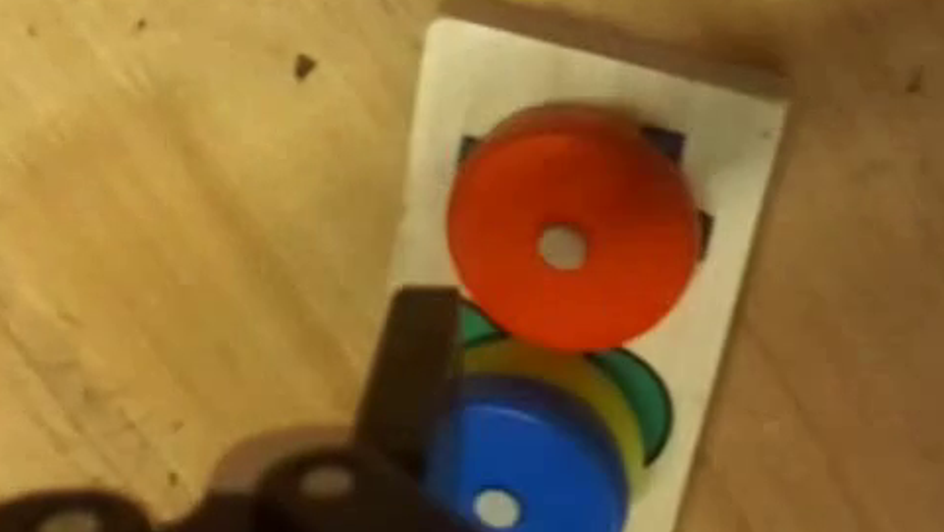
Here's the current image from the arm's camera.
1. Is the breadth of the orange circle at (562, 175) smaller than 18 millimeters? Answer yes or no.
no
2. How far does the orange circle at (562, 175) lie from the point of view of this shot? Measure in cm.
approximately 20.5 centimeters
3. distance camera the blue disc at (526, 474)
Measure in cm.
approximately 21.4 centimeters
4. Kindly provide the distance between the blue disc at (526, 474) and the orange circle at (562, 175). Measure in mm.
approximately 46 millimeters
